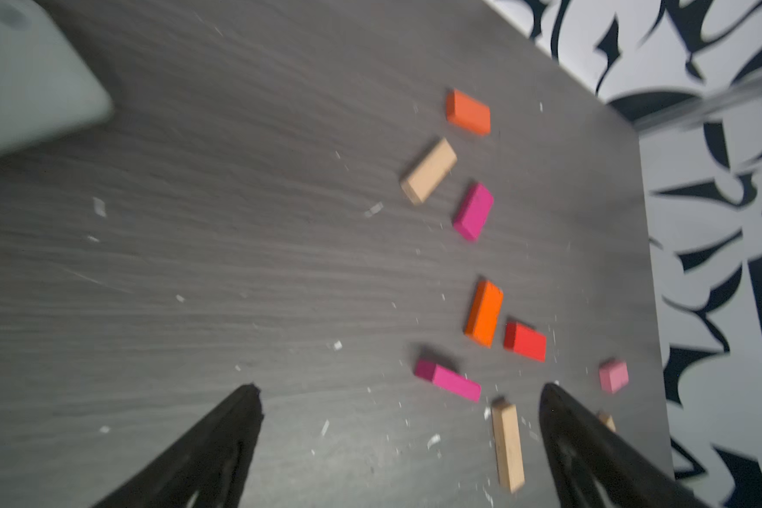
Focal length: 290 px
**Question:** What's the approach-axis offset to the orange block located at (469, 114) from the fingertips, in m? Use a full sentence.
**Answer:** The approach-axis offset between the TCP and the orange block located at (469, 114) is 0.311 m.

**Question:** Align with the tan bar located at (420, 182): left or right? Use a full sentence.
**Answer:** Aligning the TCP with the tan bar located at (420, 182) requires a shift to the right.

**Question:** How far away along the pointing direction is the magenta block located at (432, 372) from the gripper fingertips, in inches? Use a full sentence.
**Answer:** Measured along the approach axis, the fingertips are short of the magenta block located at (432, 372) by 4.8 in.

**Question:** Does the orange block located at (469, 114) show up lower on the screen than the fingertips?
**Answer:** No.

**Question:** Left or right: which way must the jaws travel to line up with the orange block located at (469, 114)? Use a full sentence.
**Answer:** To reach the orange block located at (469, 114), the hand has to go right.

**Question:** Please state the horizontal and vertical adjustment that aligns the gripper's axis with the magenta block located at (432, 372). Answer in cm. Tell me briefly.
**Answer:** Go 3.7 cm right and 13.2 cm down.

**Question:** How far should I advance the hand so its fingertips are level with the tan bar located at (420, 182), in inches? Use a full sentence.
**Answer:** The approach depth from the fingertips to the tan bar located at (420, 182) is about 8.7 in.

